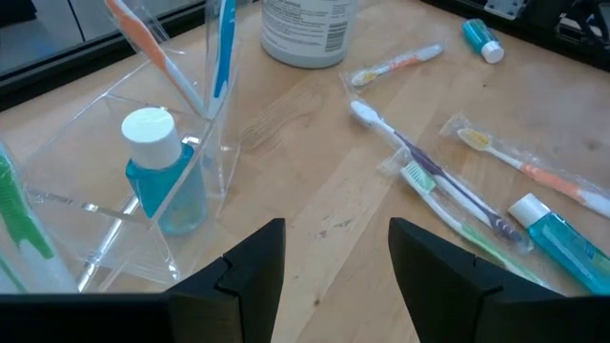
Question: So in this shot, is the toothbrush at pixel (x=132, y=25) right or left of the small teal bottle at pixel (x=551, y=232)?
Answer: left

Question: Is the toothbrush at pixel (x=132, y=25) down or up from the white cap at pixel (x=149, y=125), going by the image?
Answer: up

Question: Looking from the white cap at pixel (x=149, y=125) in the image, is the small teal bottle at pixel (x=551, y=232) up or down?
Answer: down

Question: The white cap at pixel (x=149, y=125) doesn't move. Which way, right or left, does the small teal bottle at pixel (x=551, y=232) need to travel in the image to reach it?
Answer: left

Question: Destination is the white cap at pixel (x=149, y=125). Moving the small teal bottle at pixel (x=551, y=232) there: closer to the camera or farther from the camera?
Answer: closer

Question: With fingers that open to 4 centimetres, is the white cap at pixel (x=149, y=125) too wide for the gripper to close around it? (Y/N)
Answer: N

